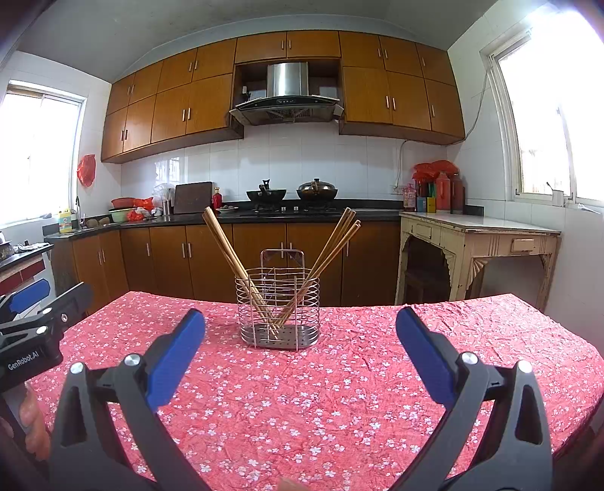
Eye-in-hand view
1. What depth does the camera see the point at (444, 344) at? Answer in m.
Around 0.074 m.
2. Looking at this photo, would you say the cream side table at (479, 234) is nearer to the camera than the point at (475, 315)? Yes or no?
No.
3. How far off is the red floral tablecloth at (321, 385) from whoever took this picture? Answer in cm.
Around 28.4 cm.
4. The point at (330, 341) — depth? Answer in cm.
Around 39.4 cm.
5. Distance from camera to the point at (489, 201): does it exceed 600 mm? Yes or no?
Yes.
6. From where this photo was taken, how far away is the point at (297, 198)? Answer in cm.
Around 199.2 cm.
